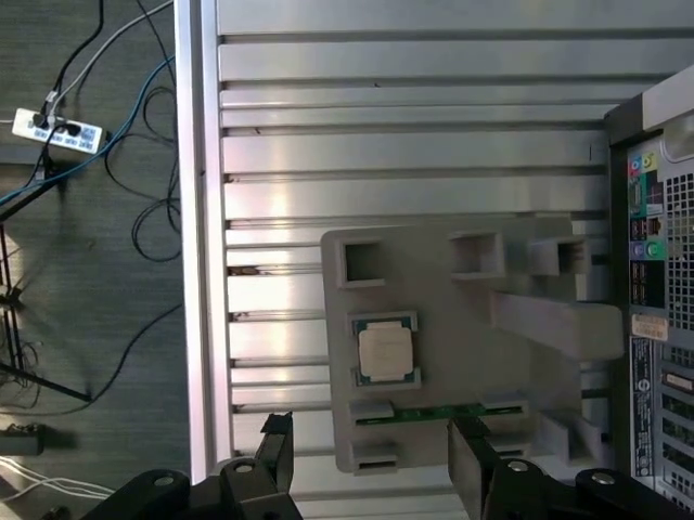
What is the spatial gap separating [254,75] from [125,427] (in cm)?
116.6

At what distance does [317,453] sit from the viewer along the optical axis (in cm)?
37.1

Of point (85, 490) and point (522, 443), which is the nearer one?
point (522, 443)

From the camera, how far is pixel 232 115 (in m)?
0.365

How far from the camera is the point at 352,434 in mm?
364

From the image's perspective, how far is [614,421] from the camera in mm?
366

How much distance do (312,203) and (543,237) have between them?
0.659ft

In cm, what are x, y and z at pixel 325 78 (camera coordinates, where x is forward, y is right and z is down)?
(36.7, -1.8, -16.0)

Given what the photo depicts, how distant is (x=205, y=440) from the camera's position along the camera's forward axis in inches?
14.34

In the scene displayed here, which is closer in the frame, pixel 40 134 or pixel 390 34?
pixel 390 34

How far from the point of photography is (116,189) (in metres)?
1.174

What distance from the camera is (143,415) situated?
3.908ft

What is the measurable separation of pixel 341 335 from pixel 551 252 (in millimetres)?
180

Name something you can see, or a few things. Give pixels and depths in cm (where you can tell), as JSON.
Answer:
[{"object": "green stick", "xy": [450, 410]}, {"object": "cpu", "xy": [387, 351], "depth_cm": 35.0}, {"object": "table", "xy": [412, 152], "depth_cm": 36.9}, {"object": "grey holder", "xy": [455, 326], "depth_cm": 36.6}]

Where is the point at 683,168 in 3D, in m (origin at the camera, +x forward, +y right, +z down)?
(0.300, 0.239, -0.069)

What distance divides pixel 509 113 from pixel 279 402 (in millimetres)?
321

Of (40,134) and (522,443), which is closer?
(522,443)

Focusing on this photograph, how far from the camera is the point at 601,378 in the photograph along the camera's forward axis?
1.235 feet
